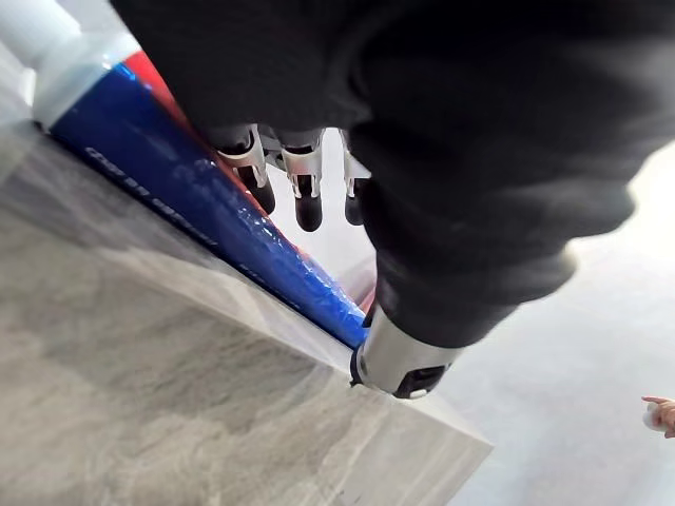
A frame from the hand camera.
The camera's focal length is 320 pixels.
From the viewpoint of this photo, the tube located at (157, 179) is 8.2 cm away.
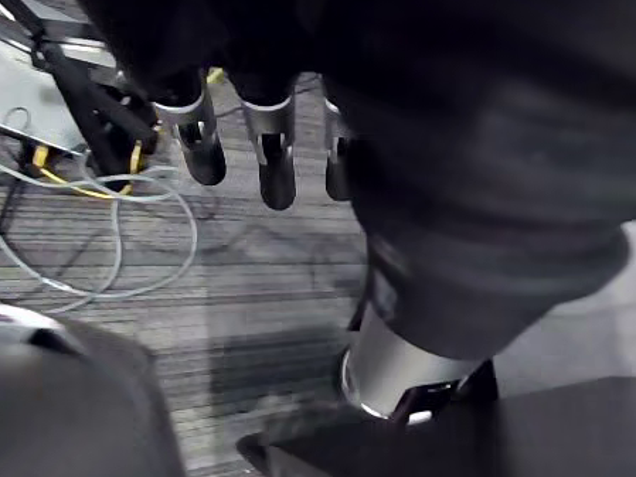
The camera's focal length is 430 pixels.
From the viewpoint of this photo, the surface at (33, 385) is 12.1 cm away.
